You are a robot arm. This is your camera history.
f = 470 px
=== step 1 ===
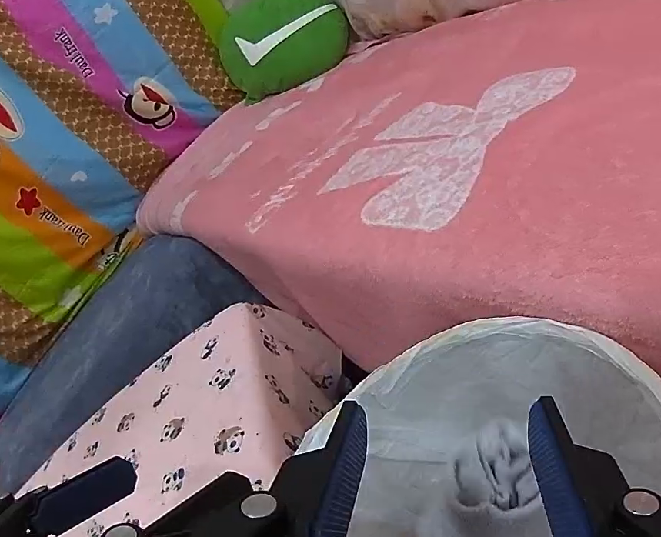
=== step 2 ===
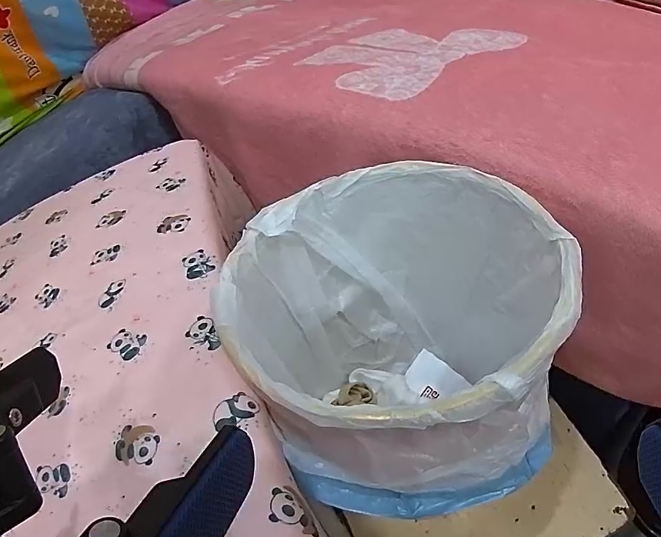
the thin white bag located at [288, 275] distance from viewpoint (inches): 15
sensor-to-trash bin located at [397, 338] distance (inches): 20
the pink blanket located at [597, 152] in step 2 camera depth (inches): 13
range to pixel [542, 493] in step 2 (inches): 16
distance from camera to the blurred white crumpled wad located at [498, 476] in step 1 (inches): 14
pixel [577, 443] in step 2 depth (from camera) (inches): 17
